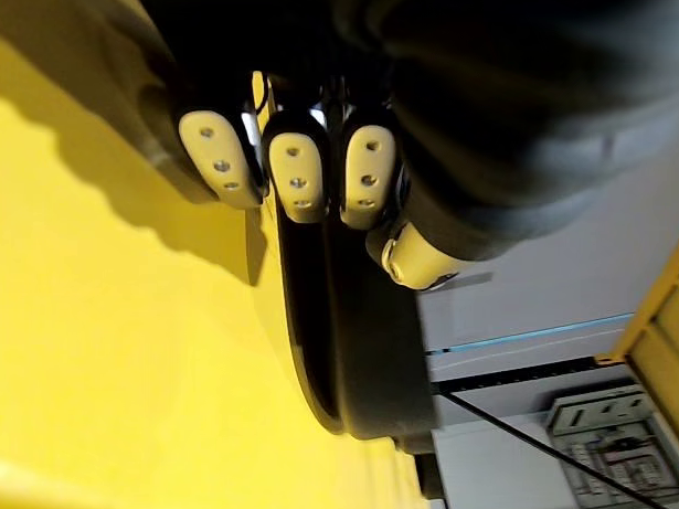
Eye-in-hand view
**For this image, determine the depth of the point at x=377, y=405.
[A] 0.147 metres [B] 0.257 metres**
[A]

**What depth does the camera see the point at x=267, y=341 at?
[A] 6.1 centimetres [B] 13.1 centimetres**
[B]

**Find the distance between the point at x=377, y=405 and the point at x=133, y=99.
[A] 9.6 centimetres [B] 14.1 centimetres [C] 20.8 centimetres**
[B]

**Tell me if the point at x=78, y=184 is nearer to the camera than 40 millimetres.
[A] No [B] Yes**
[A]

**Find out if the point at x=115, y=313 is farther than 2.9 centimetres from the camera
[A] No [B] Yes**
[B]

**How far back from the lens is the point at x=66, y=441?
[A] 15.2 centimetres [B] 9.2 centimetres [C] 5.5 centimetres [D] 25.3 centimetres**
[C]

